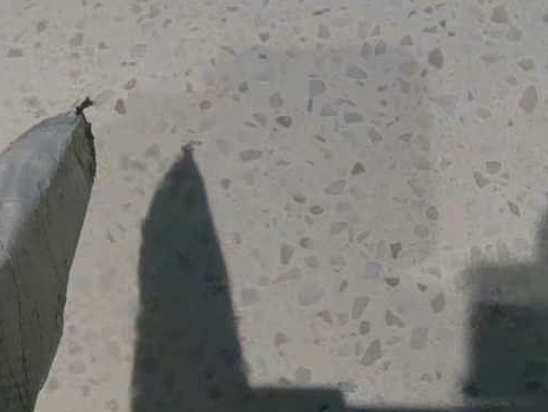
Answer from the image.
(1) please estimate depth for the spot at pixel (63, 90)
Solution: 171 millimeters, roughly.
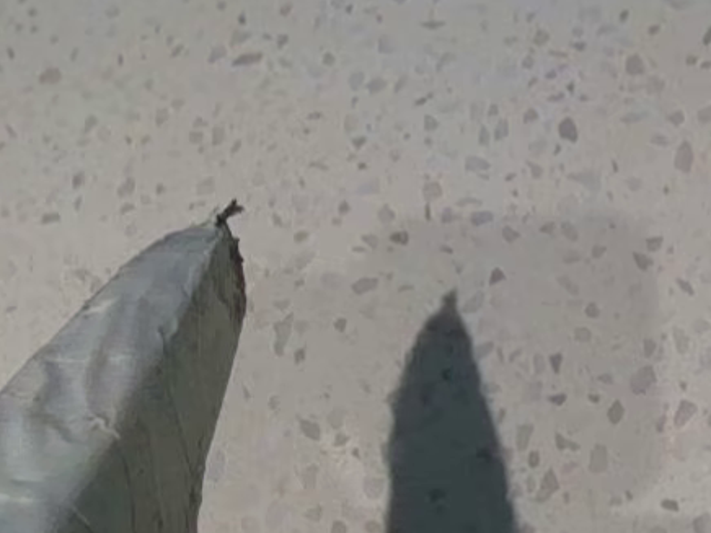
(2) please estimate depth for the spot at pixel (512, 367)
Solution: 173 millimeters, roughly.
